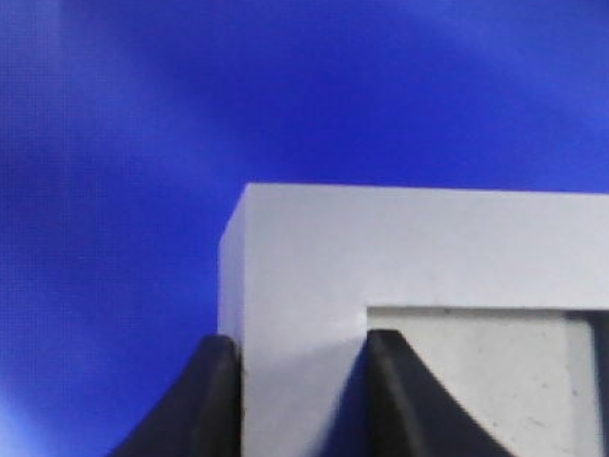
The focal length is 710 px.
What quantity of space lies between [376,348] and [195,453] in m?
0.04

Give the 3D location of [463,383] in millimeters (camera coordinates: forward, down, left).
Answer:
(124, 27, -27)

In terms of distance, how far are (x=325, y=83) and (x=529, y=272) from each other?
0.20m

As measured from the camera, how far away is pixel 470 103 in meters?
0.29

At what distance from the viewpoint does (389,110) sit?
301 millimetres

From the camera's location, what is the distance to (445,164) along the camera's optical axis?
0.999 ft

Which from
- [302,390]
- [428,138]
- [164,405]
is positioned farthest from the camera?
[428,138]

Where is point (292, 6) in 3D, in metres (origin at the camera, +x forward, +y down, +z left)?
(0.321, -0.101, 0.006)

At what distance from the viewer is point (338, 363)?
11.5 centimetres

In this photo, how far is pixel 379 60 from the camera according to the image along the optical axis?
30.6cm

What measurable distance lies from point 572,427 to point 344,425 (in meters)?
0.04

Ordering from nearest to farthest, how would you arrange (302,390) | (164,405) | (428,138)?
(164,405) → (302,390) → (428,138)

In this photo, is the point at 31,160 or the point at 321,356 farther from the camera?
the point at 31,160

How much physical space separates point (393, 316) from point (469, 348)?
14mm

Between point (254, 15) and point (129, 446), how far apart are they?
10.74 inches

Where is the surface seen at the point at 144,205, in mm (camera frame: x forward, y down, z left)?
(323, -11, 73)

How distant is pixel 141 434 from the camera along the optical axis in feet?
0.28

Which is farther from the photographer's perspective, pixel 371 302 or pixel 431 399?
pixel 371 302

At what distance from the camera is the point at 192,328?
0.30m

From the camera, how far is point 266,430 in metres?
0.11

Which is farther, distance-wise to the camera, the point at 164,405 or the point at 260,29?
the point at 260,29

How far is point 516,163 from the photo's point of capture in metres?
0.29

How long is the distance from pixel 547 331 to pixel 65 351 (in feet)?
0.67
